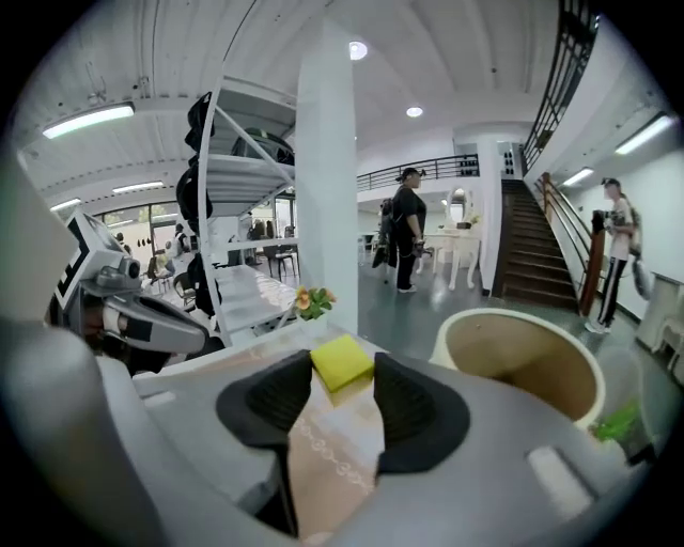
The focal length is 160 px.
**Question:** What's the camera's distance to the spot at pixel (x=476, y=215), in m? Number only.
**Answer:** 1.765

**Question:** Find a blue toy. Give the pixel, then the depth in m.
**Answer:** Blue toy not found.

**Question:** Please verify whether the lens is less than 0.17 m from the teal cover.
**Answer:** Not in this picture.

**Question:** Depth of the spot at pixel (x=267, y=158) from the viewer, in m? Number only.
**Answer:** 0.648

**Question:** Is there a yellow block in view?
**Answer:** Yes.

